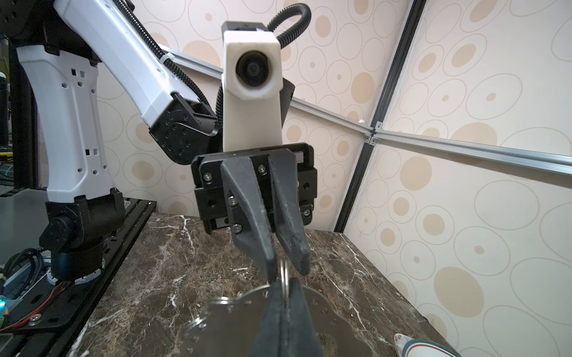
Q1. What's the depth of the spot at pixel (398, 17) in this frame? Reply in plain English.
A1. The range from the camera to the spot at pixel (398, 17) is 74 centimetres.

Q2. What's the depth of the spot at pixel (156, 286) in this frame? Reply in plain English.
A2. The range from the camera to the spot at pixel (156, 286) is 38 centimetres.

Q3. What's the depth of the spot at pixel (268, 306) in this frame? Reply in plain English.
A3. The range from the camera to the spot at pixel (268, 306) is 7 centimetres.

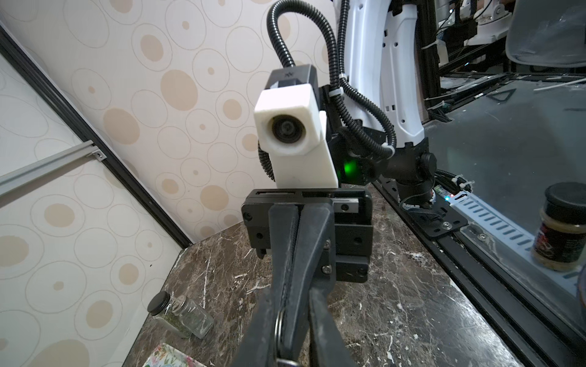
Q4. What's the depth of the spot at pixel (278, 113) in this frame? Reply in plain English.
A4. The range from the camera to the spot at pixel (278, 113) is 11 centimetres.

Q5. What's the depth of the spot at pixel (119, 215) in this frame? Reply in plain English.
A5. The range from the camera to the spot at pixel (119, 215) is 65 centimetres.

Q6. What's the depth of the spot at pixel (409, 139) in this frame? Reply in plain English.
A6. The range from the camera to the spot at pixel (409, 139) is 34 centimetres.

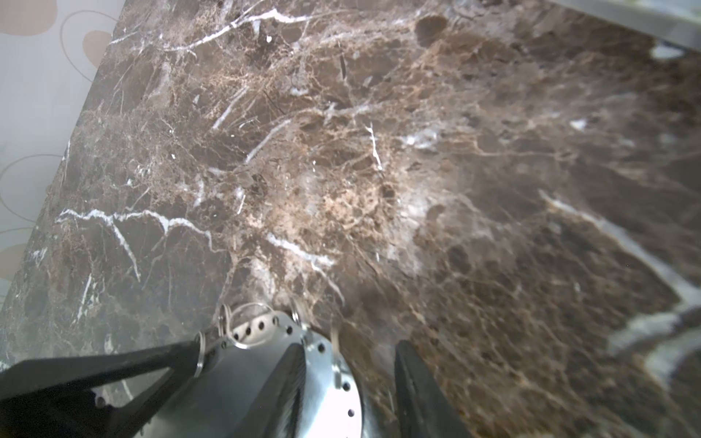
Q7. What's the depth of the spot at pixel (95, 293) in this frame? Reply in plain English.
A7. The range from the camera to the spot at pixel (95, 293) is 22 centimetres.

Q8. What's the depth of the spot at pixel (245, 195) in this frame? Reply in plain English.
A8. The range from the camera to the spot at pixel (245, 195) is 16 centimetres.

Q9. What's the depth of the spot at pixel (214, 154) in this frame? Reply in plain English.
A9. The range from the camera to the spot at pixel (214, 154) is 18 centimetres.

